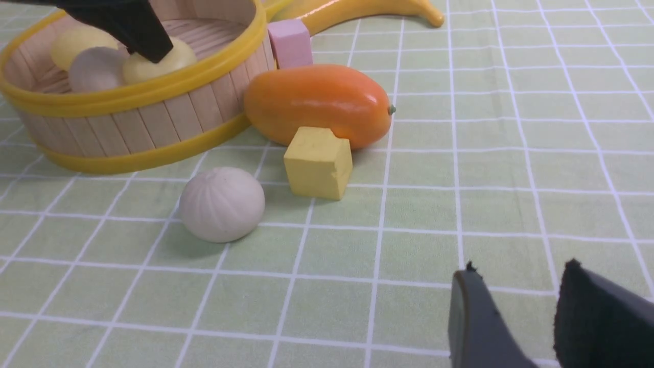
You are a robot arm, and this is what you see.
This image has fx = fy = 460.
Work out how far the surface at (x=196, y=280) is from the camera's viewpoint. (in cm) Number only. 27.1
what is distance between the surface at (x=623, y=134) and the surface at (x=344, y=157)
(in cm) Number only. 19.5
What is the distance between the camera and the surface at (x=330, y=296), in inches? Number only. 10.0
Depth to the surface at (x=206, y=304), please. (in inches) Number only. 10.2
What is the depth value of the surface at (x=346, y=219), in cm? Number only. 29.4
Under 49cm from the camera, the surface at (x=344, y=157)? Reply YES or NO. YES
